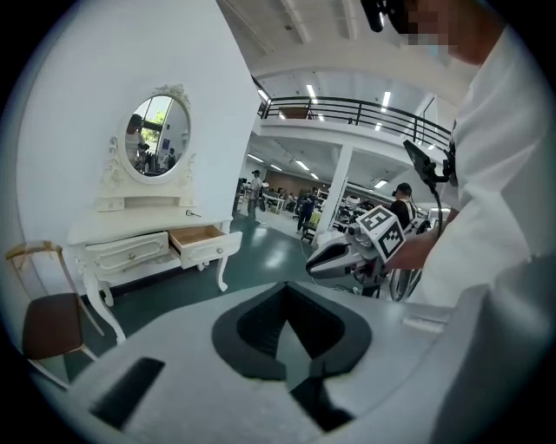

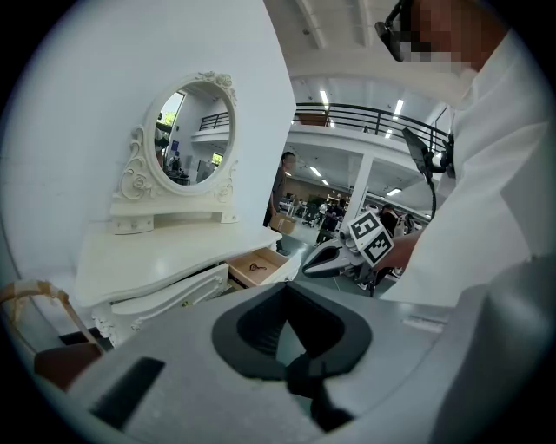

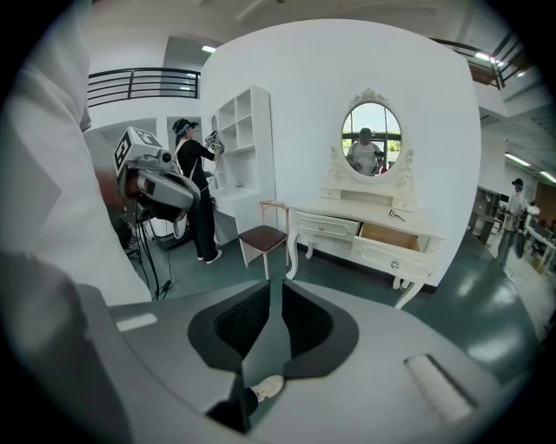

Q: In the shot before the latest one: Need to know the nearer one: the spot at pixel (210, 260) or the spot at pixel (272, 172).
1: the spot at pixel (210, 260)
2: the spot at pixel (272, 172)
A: 1
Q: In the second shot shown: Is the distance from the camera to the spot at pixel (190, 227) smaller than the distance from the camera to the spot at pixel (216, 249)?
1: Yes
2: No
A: 2
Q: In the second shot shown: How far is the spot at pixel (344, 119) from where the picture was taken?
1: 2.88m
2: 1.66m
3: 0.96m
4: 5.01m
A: 1
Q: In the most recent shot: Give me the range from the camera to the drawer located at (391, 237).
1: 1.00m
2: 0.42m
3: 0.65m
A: 3
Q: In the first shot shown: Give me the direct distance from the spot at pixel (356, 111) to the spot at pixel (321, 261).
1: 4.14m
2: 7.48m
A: 1
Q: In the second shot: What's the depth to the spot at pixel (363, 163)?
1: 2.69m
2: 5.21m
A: 1
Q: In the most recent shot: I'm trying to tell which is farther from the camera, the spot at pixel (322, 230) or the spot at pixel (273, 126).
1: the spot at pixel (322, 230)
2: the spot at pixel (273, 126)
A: 2
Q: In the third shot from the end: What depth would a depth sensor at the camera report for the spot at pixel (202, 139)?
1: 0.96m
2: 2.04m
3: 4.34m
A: 1
